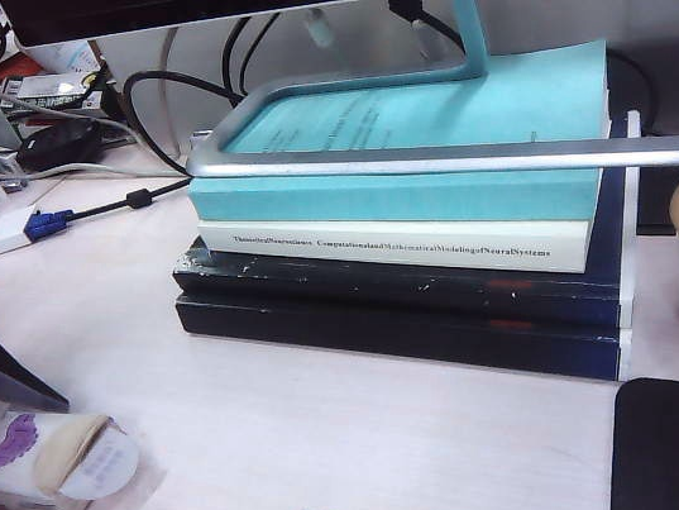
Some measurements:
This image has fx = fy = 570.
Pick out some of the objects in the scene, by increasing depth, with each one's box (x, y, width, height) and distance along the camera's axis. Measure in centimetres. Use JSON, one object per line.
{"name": "black book", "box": [176, 292, 455, 88], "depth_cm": 30.6}
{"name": "white book", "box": [199, 220, 391, 53], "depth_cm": 31.5}
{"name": "teal book", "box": [190, 40, 418, 183], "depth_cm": 36.3}

